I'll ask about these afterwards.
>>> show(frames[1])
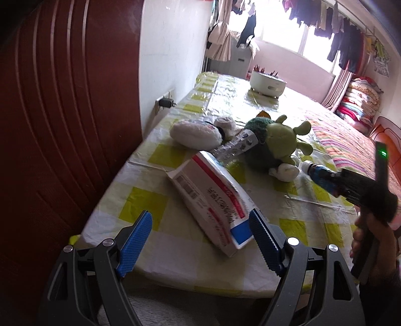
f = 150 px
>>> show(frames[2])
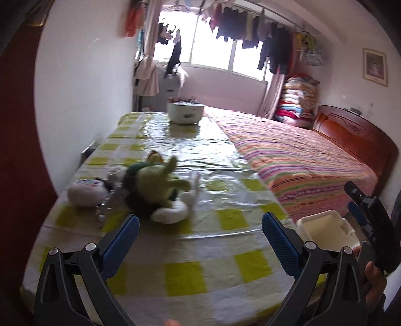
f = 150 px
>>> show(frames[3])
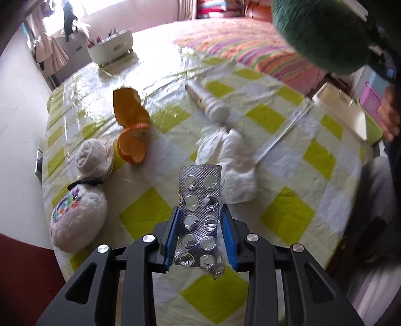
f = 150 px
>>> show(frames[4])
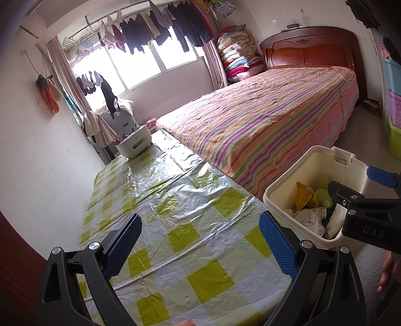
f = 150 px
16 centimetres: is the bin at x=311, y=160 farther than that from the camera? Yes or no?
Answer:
Yes.
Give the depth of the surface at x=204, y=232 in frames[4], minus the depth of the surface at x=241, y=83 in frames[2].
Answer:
-228.5 centimetres.
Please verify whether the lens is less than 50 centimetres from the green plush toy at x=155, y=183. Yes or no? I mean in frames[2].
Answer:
Yes.
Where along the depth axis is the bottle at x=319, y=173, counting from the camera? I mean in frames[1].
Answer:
22.4 centimetres.
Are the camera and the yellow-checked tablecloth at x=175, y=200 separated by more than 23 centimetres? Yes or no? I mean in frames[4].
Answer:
Yes.
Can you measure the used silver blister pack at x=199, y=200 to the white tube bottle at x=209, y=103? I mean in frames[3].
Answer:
14.8 centimetres.
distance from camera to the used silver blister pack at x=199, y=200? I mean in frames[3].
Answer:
11.6 centimetres.
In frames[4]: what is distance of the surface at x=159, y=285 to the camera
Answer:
19.8 centimetres.
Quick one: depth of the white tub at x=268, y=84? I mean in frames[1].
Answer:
65.8 centimetres.
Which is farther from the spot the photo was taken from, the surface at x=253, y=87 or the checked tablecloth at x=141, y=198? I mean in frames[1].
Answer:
The surface at x=253, y=87.
